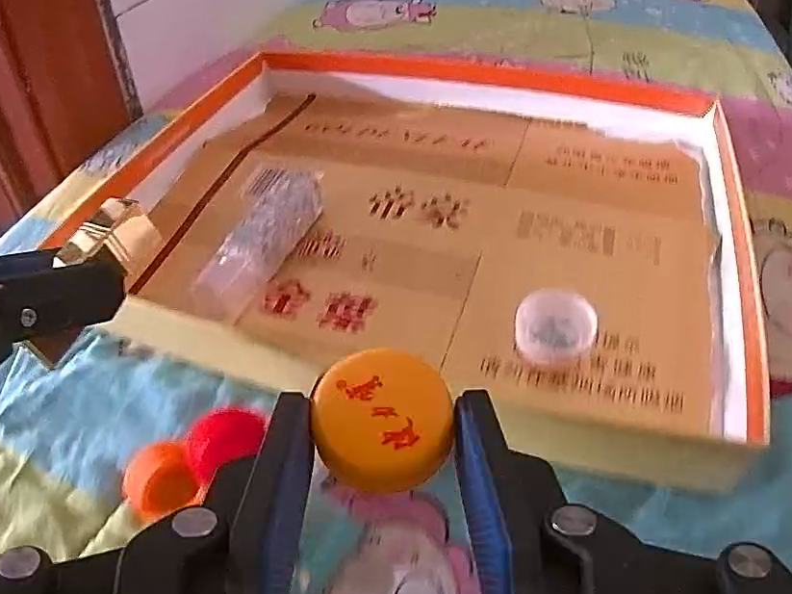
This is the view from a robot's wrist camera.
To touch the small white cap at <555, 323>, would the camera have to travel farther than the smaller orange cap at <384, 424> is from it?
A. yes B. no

A

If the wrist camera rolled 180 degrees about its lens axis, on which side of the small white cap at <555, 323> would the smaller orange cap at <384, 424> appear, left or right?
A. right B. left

A

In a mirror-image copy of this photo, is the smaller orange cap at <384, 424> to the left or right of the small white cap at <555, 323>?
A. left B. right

B

